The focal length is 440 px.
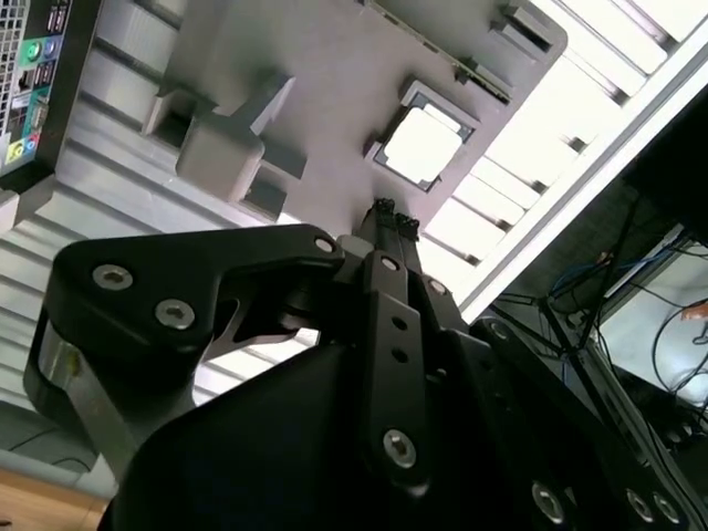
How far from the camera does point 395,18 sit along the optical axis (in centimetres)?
25.5

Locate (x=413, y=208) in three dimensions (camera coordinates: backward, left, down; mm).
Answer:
(-344, -48, -43)

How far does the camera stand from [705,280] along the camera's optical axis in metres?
1.218

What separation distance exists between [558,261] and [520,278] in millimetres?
124

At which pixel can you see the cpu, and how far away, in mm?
[420, 145], 302 mm

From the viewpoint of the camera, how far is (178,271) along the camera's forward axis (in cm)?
8.2

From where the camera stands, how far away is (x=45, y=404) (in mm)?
81

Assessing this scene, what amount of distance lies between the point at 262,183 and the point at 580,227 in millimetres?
1243

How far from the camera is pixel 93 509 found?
80.5 centimetres

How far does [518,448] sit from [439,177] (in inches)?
10.56

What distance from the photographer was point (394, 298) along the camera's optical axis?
10.7cm

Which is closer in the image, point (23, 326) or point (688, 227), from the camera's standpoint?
point (23, 326)

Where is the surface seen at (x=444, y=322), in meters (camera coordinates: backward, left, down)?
(-0.113, -0.024, 0.015)

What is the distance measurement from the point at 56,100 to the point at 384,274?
0.294 meters

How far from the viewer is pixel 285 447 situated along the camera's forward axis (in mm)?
64

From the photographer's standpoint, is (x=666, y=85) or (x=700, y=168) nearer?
(x=666, y=85)

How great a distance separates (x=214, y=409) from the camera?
6.4 cm

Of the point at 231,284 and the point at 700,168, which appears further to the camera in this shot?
the point at 700,168
